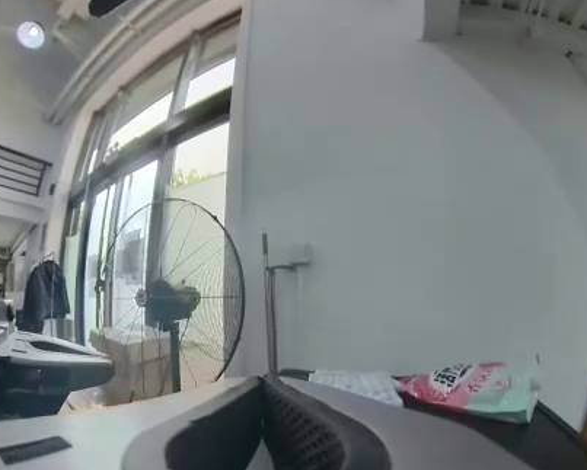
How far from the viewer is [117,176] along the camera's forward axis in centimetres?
229.8

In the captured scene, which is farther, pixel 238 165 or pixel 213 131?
pixel 213 131

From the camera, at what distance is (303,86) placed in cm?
120.8

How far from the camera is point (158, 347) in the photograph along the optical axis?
104.4cm

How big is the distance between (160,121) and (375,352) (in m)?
2.98

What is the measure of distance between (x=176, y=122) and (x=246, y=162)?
143.8cm

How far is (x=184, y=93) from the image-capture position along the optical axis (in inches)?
87.21

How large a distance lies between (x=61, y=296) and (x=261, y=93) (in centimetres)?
351.7

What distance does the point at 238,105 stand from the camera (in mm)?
1336

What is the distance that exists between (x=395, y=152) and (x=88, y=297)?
3.50m

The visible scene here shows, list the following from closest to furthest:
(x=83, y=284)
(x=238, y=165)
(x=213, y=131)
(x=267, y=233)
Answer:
(x=267, y=233), (x=238, y=165), (x=213, y=131), (x=83, y=284)

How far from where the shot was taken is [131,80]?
3.02 m

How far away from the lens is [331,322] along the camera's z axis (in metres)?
0.84

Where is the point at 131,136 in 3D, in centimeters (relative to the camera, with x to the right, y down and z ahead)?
(-212.3, -142.9, 242.5)

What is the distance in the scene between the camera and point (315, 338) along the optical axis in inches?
33.15

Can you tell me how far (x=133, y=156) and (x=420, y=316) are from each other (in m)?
3.01

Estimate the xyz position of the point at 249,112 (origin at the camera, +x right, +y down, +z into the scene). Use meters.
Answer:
(-0.251, -0.767, 1.283)

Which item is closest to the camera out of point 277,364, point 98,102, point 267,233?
point 277,364

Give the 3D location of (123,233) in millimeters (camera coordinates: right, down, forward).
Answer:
(-1838, -66, 1976)

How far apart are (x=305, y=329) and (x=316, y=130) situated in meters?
0.96

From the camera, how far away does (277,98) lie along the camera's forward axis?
4.089ft

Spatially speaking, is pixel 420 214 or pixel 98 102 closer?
pixel 420 214

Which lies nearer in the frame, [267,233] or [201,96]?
[267,233]
